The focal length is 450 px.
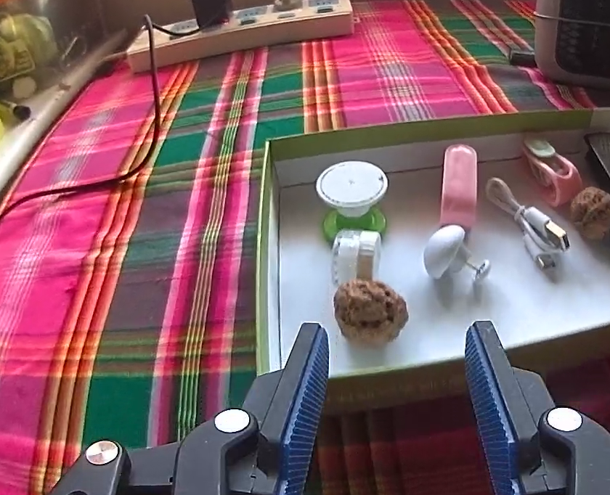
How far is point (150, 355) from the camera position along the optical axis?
0.204 metres

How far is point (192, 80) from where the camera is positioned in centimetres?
40.8

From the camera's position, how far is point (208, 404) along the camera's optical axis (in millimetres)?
183

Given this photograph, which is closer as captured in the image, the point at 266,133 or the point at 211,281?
the point at 211,281

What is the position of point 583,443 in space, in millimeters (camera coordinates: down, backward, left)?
(36, -63, -47)

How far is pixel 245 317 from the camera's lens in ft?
0.691

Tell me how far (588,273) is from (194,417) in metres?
0.196

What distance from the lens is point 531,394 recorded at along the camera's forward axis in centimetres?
8.0

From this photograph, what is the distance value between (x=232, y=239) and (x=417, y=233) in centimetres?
10.0

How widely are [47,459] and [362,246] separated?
18.3 centimetres

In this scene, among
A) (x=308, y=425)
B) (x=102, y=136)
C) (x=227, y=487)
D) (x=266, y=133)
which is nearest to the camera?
(x=227, y=487)

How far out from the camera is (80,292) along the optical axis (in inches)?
9.38

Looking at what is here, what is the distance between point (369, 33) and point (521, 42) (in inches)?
6.31

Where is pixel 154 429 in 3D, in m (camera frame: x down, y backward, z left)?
(0.079, -0.178, 0.069)

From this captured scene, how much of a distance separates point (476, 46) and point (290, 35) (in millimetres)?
192

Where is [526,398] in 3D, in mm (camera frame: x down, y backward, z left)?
(32, -79, -43)

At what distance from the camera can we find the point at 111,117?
1.248ft

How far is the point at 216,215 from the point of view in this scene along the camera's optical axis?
10.43 inches

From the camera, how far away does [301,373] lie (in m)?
0.098

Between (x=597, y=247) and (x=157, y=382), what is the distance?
229mm

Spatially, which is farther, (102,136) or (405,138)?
(102,136)

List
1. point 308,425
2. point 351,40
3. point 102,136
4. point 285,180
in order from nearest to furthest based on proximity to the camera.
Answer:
point 308,425 → point 285,180 → point 102,136 → point 351,40

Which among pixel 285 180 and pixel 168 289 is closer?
pixel 168 289
